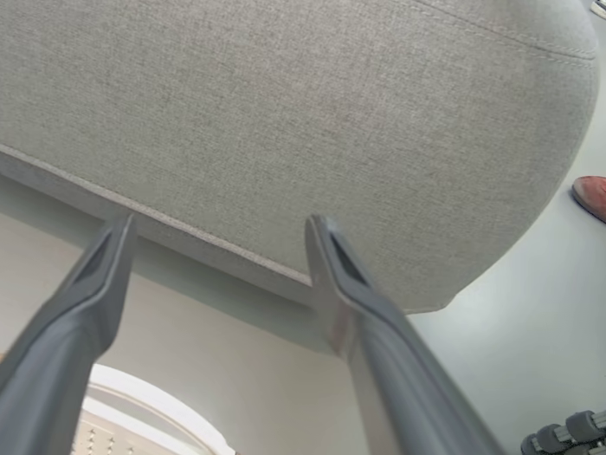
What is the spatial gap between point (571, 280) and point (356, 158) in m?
0.559

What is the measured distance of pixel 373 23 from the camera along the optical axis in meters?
0.239

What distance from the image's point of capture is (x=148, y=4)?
0.227 meters

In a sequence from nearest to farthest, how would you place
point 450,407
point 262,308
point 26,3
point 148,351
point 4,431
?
point 4,431 → point 450,407 → point 26,3 → point 148,351 → point 262,308

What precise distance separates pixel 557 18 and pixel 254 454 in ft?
1.235

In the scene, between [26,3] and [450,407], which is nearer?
[450,407]

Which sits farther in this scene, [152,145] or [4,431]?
[152,145]

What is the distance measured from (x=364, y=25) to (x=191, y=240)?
0.687 feet

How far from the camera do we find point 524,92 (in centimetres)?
26.0

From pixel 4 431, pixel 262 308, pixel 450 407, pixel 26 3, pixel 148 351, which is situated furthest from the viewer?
pixel 262 308

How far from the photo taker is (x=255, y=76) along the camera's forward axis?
9.66 inches

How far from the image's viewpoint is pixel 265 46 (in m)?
0.238

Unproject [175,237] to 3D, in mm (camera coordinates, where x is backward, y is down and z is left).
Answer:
(-360, 10, 110)

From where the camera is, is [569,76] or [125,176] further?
[125,176]

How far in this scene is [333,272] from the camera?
95 millimetres

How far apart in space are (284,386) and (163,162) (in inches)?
9.70

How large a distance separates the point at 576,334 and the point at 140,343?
0.546 meters

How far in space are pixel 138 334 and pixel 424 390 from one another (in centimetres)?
36.4

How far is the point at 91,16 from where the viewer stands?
23.1 centimetres

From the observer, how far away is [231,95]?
0.827 ft

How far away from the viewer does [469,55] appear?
25.0 cm

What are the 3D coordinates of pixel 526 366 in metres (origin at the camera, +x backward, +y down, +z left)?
(-0.552, 0.158, -0.251)

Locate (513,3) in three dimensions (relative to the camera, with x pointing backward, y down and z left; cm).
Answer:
(-25.8, -12.5, -11.7)
